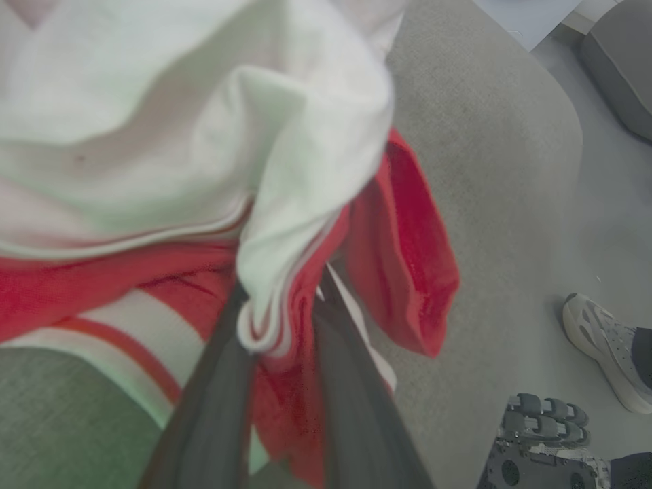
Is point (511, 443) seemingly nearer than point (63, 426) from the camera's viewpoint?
No

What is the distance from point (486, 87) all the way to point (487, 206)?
0.127 metres

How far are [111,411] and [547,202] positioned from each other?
0.961 ft

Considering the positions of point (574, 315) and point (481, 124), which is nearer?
point (481, 124)

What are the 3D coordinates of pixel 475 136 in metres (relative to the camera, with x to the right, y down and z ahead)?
(0.106, -0.077, 0.242)

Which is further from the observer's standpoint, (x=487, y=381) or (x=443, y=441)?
(x=487, y=381)

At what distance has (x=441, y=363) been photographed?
0.532ft

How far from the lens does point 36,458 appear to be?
0.079 metres

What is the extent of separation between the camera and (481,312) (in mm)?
186

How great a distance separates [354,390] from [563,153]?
329 millimetres

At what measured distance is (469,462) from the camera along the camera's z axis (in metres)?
0.155

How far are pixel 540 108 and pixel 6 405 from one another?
0.405m

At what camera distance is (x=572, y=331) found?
0.695 m

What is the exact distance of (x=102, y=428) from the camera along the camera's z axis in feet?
0.291

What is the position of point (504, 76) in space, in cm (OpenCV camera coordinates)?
(16.3, -15.4, 30.5)

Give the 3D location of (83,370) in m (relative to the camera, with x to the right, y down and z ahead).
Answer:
(-0.071, 0.037, 0.090)

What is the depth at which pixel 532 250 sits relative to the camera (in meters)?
0.226

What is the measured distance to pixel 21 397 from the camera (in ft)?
0.267

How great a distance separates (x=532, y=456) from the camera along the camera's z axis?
13.30 inches

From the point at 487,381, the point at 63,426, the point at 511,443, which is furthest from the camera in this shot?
the point at 511,443

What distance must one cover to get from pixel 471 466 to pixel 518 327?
0.079 meters

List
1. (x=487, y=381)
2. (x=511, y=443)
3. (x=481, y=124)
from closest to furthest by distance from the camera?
(x=487, y=381) < (x=481, y=124) < (x=511, y=443)
